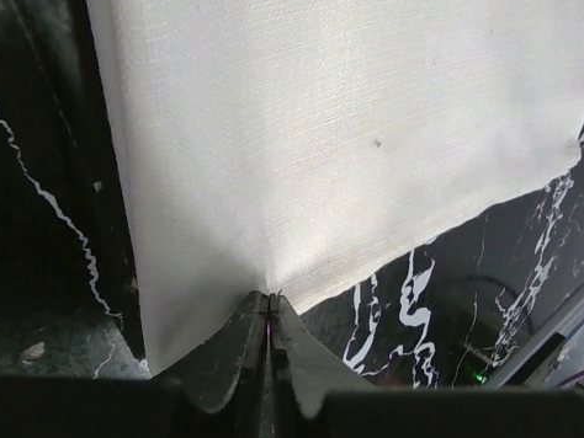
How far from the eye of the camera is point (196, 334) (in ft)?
0.337

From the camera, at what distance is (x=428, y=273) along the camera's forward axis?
0.232 m

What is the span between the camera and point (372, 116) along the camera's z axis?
14.4 centimetres

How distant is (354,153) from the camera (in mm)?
146

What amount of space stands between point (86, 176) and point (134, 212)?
1.3 centimetres

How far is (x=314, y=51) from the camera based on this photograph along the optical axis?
0.122m

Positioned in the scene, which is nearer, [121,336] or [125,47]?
[125,47]

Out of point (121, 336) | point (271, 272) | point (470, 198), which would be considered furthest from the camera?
point (470, 198)

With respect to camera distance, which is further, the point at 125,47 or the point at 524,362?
the point at 524,362

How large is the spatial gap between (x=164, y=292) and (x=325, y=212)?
55mm

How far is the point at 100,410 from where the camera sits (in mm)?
37

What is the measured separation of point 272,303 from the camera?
0.134 metres

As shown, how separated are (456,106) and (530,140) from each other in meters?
0.064

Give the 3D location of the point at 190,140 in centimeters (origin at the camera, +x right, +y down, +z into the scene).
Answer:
(-2.3, -1.7, 10.8)

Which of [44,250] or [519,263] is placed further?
[519,263]

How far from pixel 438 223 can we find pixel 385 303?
4.3cm

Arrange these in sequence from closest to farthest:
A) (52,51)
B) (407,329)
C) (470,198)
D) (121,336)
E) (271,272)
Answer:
(52,51) < (121,336) < (271,272) < (470,198) < (407,329)

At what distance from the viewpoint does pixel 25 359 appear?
10.9cm

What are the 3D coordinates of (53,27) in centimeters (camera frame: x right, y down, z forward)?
(-4.2, -3.4, 8.4)

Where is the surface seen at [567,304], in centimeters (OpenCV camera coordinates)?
(27.7, 8.7, 48.9)

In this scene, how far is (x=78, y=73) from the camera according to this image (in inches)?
3.55

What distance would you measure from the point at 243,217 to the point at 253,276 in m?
0.021
